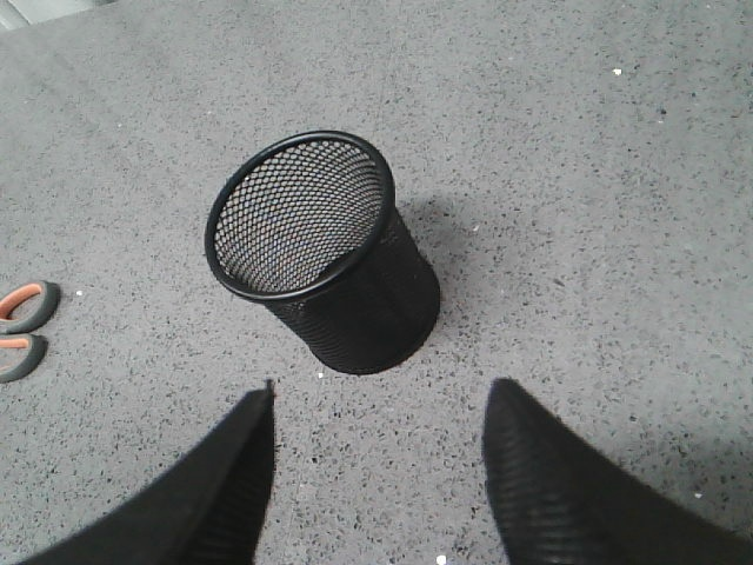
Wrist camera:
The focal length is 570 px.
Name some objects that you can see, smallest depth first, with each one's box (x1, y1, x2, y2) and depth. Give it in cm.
black mesh pen holder: [205, 132, 439, 374], 31.9 cm
scissors with orange handles: [0, 281, 60, 383], 41.7 cm

